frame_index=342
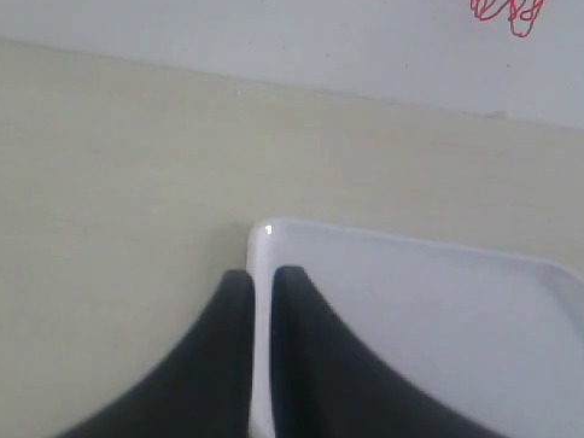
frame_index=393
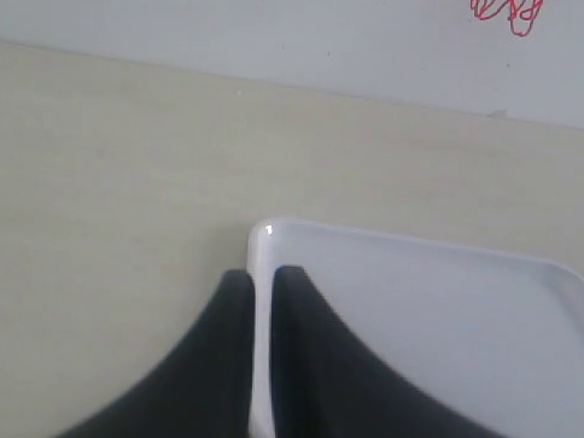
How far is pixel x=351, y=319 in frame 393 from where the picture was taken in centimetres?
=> That's 39.4 cm.
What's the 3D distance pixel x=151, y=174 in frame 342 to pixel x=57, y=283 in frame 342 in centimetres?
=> Roughly 13.9 cm in a straight line.
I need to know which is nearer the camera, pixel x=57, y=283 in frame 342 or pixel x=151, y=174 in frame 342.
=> I'd say pixel x=57, y=283 in frame 342.
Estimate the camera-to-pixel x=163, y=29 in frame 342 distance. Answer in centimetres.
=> Around 61.9 cm.
